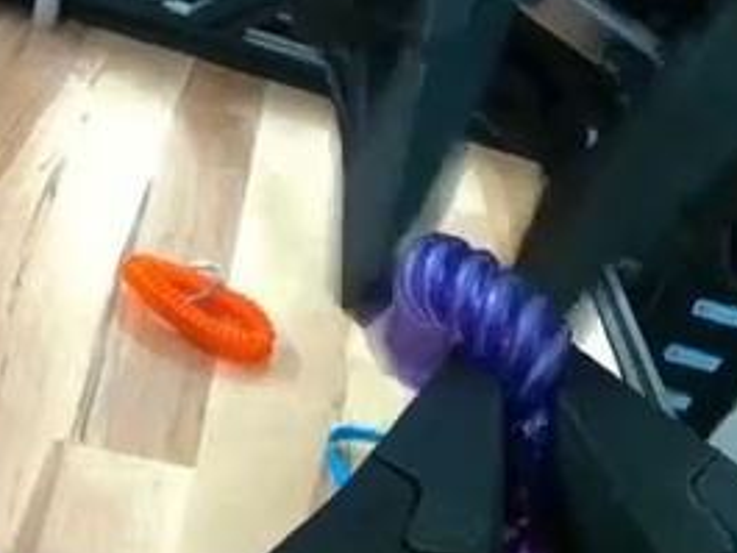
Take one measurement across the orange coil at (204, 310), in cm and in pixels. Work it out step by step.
Actual size ≈ 6.4 cm
Edge pixels: (126, 262), (272, 353)
Apparent size = sqrt((272 - 126)^2 + (353 - 262)^2) = 172 px
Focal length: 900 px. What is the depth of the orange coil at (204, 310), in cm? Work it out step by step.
Depth = focal length * actual size / apparent size = 900 * 6.4 / 172 = 33.5 cm
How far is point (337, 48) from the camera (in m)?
0.164
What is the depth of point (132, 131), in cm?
43.5
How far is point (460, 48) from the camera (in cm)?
12.8
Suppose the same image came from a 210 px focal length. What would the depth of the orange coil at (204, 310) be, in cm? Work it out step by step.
Depth = focal length * actual size / apparent size = 210 * 6.4 / 172 = 7.8 cm
